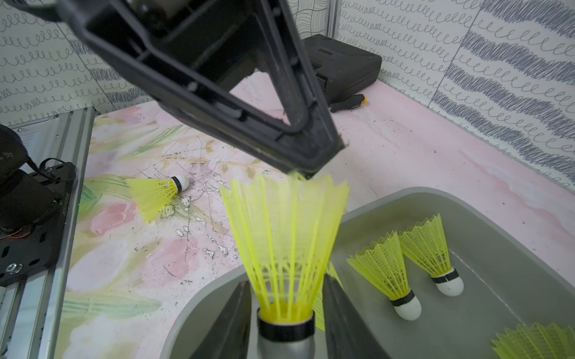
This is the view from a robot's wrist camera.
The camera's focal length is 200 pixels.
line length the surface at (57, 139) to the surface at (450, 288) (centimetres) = 73
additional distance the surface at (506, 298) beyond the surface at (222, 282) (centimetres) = 3
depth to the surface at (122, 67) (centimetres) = 6
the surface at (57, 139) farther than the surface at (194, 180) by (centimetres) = 8
